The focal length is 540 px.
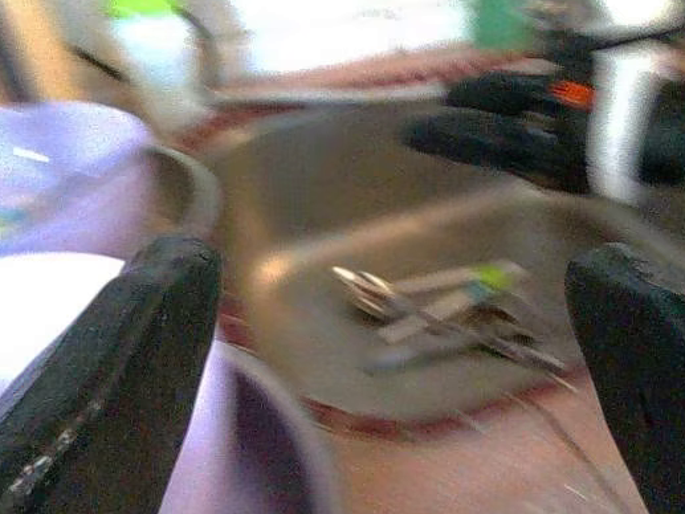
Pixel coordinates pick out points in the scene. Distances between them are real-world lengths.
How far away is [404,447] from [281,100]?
0.33m

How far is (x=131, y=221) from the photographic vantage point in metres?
0.22

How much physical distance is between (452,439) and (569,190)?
0.435ft

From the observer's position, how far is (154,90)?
37.6 centimetres

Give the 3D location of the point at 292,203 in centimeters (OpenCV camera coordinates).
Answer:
(-4.4, -4.8, 47.0)

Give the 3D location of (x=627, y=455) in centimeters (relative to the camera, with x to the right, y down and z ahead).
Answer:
(4.4, 3.0, 8.1)

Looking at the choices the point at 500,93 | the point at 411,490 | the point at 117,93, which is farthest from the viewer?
the point at 117,93

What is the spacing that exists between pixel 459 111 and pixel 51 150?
0.21 metres

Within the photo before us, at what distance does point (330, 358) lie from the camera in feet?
1.37

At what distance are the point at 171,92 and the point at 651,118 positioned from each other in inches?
12.13

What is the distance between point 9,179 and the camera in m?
0.27

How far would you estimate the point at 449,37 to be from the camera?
1.789ft

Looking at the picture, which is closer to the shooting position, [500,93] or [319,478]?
[319,478]

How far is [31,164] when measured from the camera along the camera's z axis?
27.1 cm

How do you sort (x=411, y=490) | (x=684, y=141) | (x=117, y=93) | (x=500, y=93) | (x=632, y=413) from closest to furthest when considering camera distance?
(x=632, y=413) → (x=411, y=490) → (x=684, y=141) → (x=500, y=93) → (x=117, y=93)

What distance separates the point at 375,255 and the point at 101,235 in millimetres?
326

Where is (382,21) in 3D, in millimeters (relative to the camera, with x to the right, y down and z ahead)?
(39, -231, 515)

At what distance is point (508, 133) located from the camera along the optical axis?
24.9 centimetres

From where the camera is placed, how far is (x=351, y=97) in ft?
1.47

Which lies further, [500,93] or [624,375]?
[500,93]

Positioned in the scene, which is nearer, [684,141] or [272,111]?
[684,141]

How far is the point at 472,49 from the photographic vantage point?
517 millimetres
